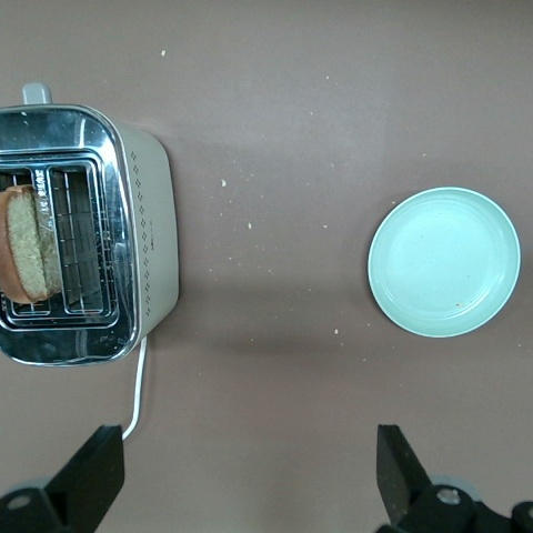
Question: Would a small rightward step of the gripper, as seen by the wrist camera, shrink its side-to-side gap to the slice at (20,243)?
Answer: no

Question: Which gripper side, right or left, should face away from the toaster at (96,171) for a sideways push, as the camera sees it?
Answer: right

